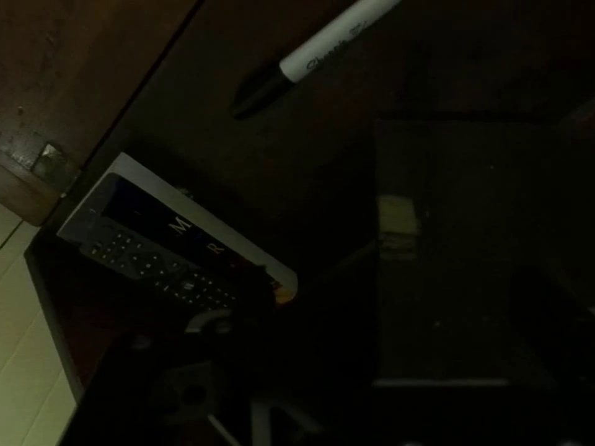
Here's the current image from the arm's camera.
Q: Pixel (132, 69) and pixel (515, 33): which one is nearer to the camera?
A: pixel (515, 33)
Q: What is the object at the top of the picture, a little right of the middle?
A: A marker pen with a black cap
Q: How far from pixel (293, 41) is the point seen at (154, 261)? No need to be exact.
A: 0.20 meters
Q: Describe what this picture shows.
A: A dim view of a dark wooden surface with a white and black marker, a pale-edged object with large letters and a dotted or buttoned dark area, and several shadowy shapes that are hard to make out.
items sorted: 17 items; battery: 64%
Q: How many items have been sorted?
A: 17 items
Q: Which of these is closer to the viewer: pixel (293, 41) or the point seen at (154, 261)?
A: pixel (293, 41)
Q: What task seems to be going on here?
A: Possibly picking up or sorting small items
